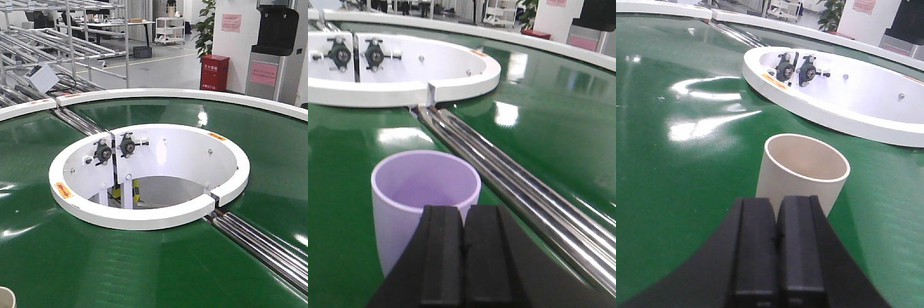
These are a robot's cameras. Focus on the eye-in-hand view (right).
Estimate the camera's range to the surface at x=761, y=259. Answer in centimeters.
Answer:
8.9 centimeters
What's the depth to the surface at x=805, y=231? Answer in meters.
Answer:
0.097 meters
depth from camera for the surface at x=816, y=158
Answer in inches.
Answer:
12.4 inches
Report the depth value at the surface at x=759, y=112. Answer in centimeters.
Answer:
59.6 centimeters
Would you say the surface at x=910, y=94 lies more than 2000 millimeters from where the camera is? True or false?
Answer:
false
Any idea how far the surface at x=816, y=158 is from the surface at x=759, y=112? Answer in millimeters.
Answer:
300 millimeters
